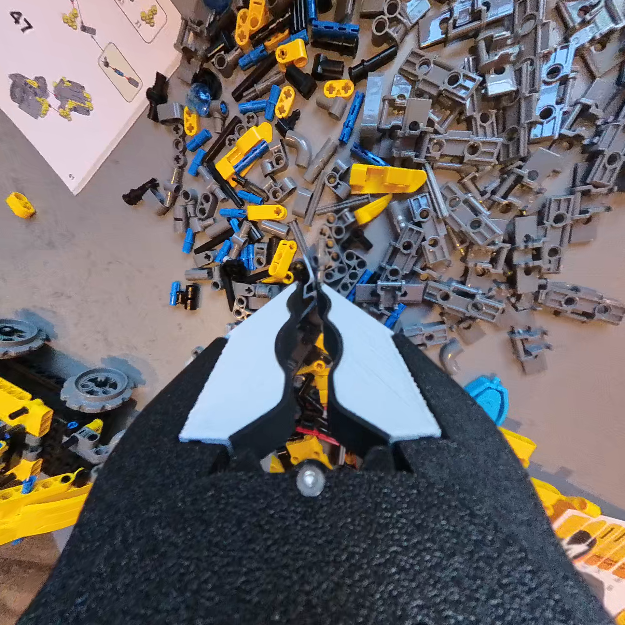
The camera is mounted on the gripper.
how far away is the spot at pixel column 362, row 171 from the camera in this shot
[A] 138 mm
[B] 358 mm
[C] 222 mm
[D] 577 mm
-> [A] 138 mm
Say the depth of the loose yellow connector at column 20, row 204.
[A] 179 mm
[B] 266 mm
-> [A] 179 mm
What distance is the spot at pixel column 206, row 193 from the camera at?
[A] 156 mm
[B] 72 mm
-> [A] 156 mm
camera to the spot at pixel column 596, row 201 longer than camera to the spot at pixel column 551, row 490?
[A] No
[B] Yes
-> [A] No
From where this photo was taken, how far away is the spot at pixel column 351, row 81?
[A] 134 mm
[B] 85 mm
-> [A] 134 mm
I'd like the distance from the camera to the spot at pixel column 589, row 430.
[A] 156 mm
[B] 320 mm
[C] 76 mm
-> [A] 156 mm
